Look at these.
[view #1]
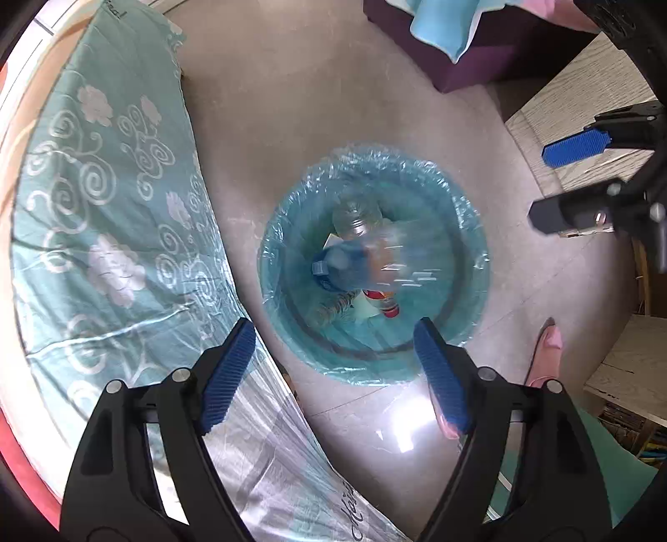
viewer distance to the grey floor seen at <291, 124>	52.0 cm
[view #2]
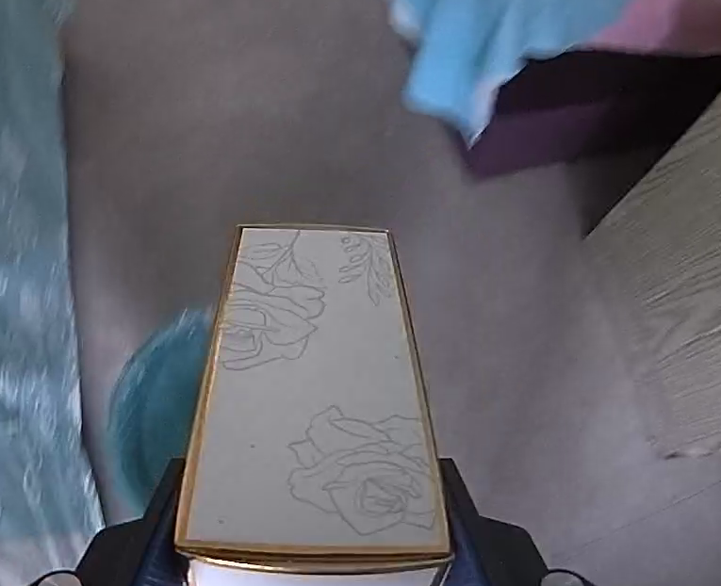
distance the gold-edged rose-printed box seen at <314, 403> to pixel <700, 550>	88.9 cm
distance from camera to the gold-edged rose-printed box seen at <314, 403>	11.0 cm
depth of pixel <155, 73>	90.8 cm
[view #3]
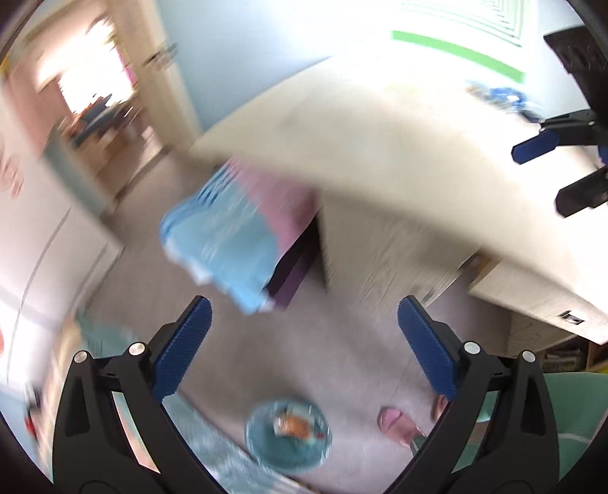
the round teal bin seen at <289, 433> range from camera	58.2 cm
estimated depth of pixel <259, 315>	94.3 cm
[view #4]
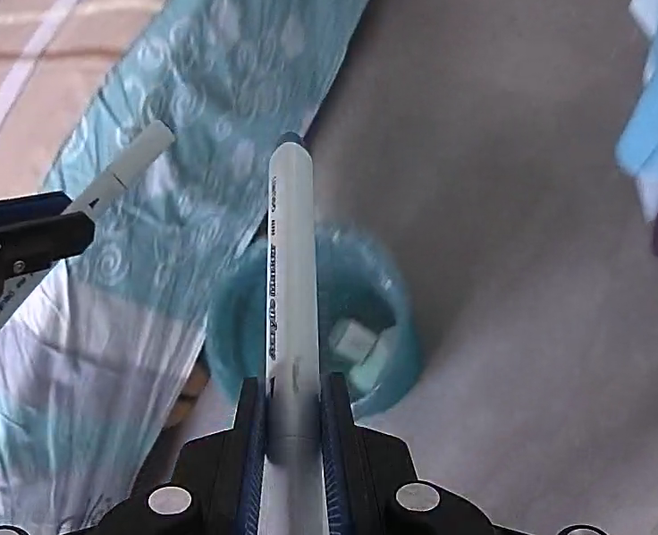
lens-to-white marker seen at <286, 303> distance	13.5 cm
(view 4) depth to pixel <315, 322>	13.6 cm
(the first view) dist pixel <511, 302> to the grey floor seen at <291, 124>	65.9 cm
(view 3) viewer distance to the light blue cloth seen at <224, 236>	65.6 cm
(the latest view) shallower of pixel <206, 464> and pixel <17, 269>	pixel <206, 464>
